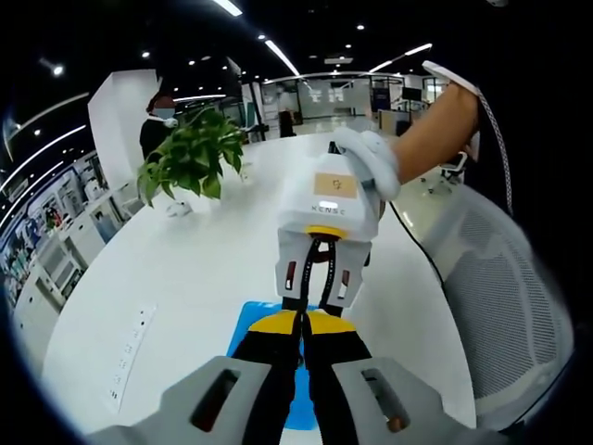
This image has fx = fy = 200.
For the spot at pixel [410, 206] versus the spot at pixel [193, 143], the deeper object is the spot at pixel [410, 206].
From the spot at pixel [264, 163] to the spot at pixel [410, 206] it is one thousand five hundred fifty millimetres.
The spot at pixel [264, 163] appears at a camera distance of one thousand three millimetres.
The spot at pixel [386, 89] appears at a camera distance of four thousand four hundred eighty-two millimetres.
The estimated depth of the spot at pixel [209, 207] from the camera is six hundred fifty-nine millimetres.
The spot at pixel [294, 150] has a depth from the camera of one thousand one hundred fifty-three millimetres.
